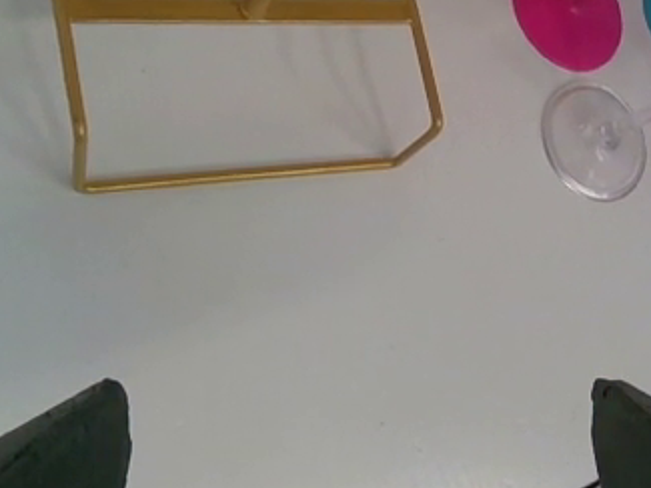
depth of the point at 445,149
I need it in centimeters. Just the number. 39.6
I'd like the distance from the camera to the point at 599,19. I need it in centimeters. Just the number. 44.9
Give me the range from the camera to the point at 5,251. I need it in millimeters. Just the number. 314
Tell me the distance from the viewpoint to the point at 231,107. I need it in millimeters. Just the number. 361
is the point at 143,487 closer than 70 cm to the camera Yep.
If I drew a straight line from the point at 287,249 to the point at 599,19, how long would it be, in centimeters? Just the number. 23.8
